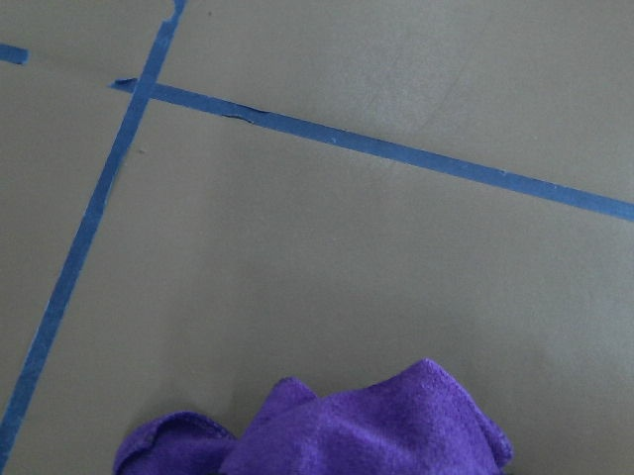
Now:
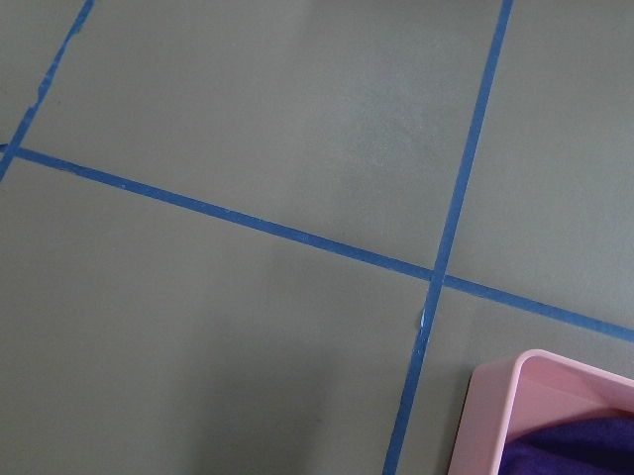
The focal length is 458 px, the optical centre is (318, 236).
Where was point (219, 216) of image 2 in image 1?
[492, 181]
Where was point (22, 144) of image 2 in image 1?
[160, 80]
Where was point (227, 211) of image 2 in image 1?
[503, 173]
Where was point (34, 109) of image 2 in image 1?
[171, 24]
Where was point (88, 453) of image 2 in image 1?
out of view
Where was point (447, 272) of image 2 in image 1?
out of view
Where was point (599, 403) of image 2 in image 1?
out of view
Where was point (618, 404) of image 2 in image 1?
out of view
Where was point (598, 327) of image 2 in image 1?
out of view
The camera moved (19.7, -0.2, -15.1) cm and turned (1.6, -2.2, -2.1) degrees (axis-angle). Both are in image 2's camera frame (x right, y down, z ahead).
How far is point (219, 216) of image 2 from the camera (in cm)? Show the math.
In image 1: (492, 181)
Lens distortion: small
Corrected for the turn = (492, 181) rotated by (-1.6, 2.2, 2.1) degrees = (514, 200)
Parallax in x = 514 - 219 = 295 px
Pixels from centre = 514 - 318 = 196 px
Depth = (focal length · move right - pixels from centre · move ahead) / parallax = (458 · 19.7 - 196 · (-15.1)) / 295 = (9022.6 - (-2959.6)) / 295 = 11982.2 / 295 = 40.6 cm
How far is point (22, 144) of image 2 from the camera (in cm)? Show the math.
In image 1: (160, 80)
Lens distortion: small
Corrected for the turn = (160, 80) rotated by (-1.6, 2.2, 2.1) degrees = (186, 91)
Parallax in x = 186 - 22 = 164 px
Pixels from centre = 186 - 318 = -132 px
Depth = (focal length · move right - pixels from centre · move ahead) / parallax = (458 · 19.7 - (-132) · (-15.1)) / 164 = (9022.6 - 1993.2) / 164 = 7029.4 / 164 = 42.9 cm
